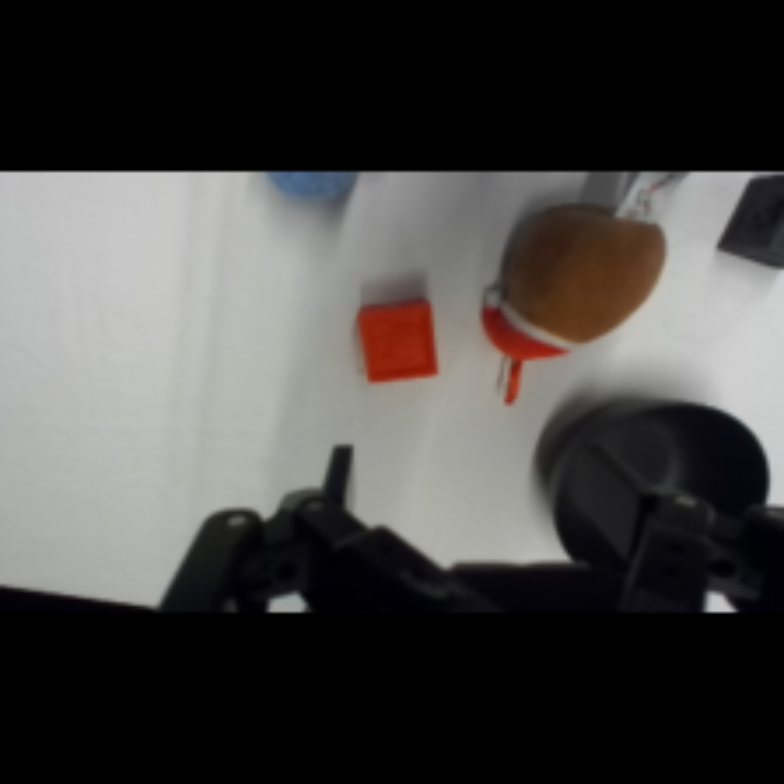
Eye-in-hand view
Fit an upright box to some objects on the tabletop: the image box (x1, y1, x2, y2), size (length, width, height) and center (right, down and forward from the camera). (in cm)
1. brown plush toy: [483, 206, 665, 402]; [14.1, 8.9, 8.3]; [11.6, -7.5, 32.0] cm

